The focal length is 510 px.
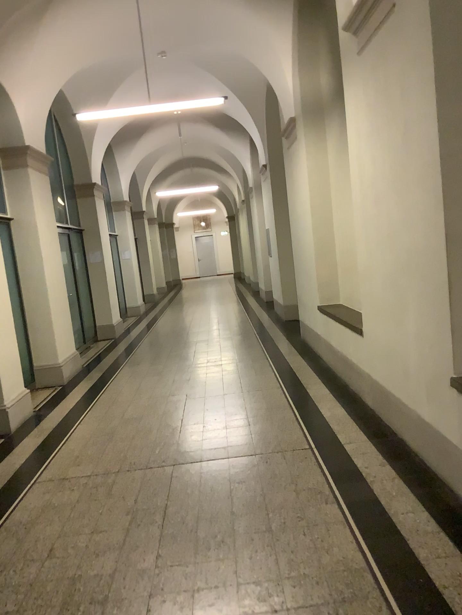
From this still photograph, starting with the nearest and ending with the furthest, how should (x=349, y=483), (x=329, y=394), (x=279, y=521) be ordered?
(x=279, y=521), (x=349, y=483), (x=329, y=394)

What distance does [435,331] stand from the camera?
2896mm

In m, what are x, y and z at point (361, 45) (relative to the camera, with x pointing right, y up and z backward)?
(0.93, 1.81, -3.62)

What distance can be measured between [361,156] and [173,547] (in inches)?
117

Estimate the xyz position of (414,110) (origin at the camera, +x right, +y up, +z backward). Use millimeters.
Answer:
(1016, 1052, -2826)

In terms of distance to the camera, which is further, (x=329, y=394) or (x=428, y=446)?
(x=329, y=394)

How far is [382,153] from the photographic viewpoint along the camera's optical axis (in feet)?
11.2

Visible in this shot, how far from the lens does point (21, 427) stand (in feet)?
15.4

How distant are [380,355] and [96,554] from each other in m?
2.45

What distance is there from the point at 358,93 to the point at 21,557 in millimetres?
3717

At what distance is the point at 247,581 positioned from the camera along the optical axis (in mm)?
2328

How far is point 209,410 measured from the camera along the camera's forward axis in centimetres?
482

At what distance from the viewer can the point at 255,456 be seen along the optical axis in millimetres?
3715

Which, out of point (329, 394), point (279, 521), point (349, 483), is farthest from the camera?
point (329, 394)

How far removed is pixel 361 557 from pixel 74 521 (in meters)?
1.66

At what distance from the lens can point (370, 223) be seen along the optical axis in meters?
3.85

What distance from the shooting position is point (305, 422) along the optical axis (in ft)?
14.0

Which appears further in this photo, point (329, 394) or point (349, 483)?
point (329, 394)

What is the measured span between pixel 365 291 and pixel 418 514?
1897 mm

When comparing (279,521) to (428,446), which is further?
(428,446)

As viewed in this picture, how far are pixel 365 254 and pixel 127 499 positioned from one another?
2481mm

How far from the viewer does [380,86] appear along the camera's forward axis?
332cm

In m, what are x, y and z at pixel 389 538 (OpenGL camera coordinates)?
(0.79, -1.18, -2.53)
